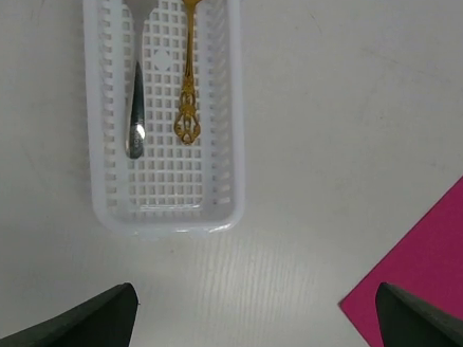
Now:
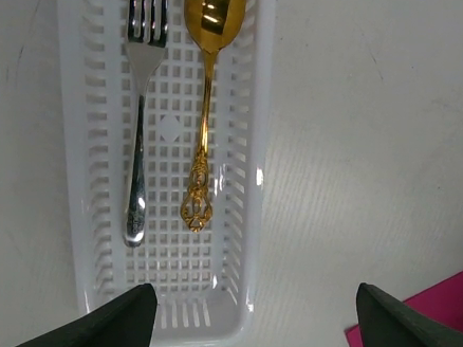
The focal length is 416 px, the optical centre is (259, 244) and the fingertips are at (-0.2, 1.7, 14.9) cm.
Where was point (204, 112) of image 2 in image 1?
[188, 47]
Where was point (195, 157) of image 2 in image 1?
[183, 82]
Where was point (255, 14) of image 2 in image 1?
out of view
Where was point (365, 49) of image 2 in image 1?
[305, 9]
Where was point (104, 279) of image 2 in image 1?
[108, 191]
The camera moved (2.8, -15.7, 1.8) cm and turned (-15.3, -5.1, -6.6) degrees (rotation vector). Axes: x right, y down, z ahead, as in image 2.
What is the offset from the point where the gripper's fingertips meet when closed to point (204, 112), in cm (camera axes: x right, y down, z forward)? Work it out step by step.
In image 1: (188, 47)
Lens distortion: small
Without the rotation = (188, 47) rotated by (15.3, 5.1, 6.6) degrees = (250, -116)
Disparity in y = -116 - 112 = -228 px
Pixels from centre = -116 - 244 = -360 px
Depth = (focal length * move down - pixels from centre * move ahead) / disparity = (416 * (-15.7) - (-360) * 1.8) / (-228) = (-6531.2 - (-648)) / (-228) = -5883.2 / (-228) = 25.8 cm
Right of the camera = (x - centre x) * depth / focal length = (204 - 259) * 25.8 / 416 = -3.4 cm
Down from the camera = (y - centre y) * depth / focal length = (112 - 244) * 25.8 / 416 = -8.2 cm
From the fingertips = (right, down, depth) - fingertips = (-3.4, -8.2, 25.8) - (-0.2, 1.7, 14.9) = (-3.2, -9.9, 10.9) cm
Is that point where the fingertips would close? no
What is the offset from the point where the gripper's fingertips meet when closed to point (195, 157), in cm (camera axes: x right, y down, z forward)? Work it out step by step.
In image 1: (183, 82)
Lens distortion: small
Without the rotation = (183, 82) rotated by (15.3, 5.1, 6.6) degrees = (241, -69)
Disparity in y = -69 - 157 = -226 px
Pixels from centre = -69 - 244 = -313 px
Depth = (focal length * move down - pixels from centre * move ahead) / disparity = (416 * (-15.7) - (-313) * 1.8) / (-226) = (-6531.2 - (-563.4)) / (-226) = -5967.8 / (-226) = 26.4 cm
Right of the camera = (x - centre x) * depth / focal length = (195 - 259) * 26.4 / 416 = -4.1 cm
Down from the camera = (y - centre y) * depth / focal length = (157 - 244) * 26.4 / 416 = -5.5 cm
From the fingertips = (right, down, depth) - fingertips = (-4.1, -5.5, 26.4) - (-0.2, 1.7, 14.9) = (-3.9, -7.2, 11.5) cm
Is that point where the fingertips would close? no
